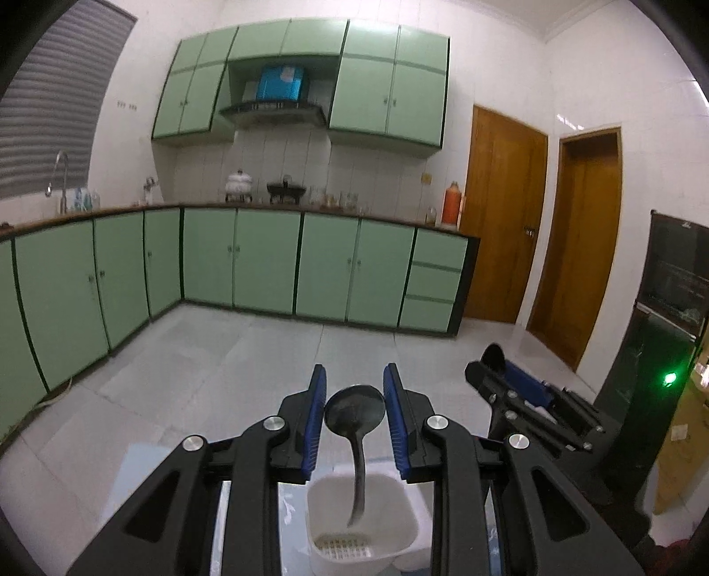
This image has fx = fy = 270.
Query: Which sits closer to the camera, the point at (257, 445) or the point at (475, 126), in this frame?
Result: the point at (257, 445)
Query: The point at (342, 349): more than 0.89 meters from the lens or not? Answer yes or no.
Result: yes
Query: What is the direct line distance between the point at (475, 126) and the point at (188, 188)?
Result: 2.67 meters
